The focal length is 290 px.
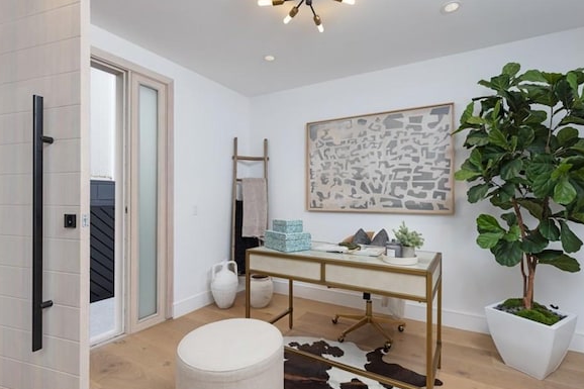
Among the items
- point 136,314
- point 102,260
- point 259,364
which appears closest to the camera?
point 259,364

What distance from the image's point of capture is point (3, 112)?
1.59 metres

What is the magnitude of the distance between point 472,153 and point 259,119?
2604 mm

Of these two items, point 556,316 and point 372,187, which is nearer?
point 556,316

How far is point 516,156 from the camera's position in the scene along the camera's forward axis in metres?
2.00

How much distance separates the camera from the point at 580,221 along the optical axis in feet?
5.86

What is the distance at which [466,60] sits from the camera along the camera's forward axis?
2.63 meters

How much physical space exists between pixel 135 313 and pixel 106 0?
2467 millimetres

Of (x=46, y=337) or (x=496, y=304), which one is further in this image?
(x=496, y=304)

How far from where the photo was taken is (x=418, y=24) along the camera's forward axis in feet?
7.36

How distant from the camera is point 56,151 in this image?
1.46 metres

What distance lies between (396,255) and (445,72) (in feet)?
6.57

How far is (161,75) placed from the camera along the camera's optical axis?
2862 millimetres

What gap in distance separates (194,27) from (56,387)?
2.47 metres

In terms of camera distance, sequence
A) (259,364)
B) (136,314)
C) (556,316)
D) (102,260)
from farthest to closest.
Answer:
(102,260) > (136,314) > (556,316) > (259,364)

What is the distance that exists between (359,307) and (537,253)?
1.73 meters

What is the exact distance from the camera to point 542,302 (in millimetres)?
2316

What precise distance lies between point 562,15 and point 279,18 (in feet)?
6.81

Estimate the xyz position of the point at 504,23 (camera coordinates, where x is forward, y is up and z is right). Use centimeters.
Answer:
(219, 130, 163)

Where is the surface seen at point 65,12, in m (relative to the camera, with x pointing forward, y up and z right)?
(1.45, 0.87, -1.08)

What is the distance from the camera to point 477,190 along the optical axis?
2.12m

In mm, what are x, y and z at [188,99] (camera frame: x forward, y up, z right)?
(3145, 1004, -1090)

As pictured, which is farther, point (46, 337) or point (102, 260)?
point (102, 260)
